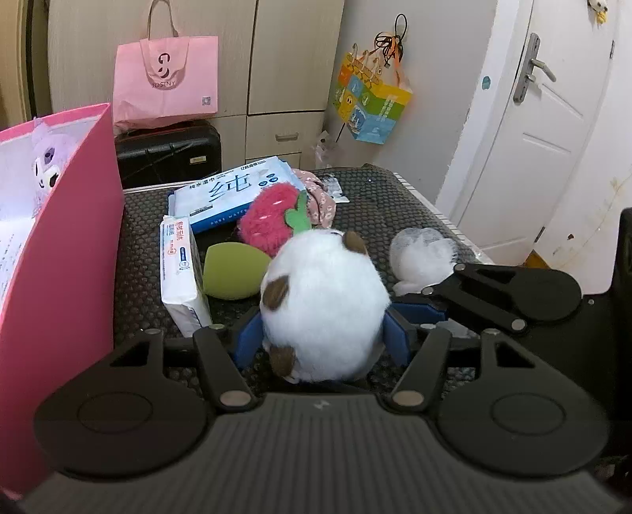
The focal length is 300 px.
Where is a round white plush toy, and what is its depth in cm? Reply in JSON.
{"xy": [324, 305], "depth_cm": 13.2}
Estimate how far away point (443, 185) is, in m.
0.740
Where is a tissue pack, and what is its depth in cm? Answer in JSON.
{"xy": [180, 273], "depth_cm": 16.2}
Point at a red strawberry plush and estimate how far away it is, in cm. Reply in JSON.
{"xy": [269, 222], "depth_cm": 21.2}
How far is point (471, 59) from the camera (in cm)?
54.8
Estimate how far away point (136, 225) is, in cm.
24.7
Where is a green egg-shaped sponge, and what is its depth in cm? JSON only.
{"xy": [233, 273], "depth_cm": 18.6}
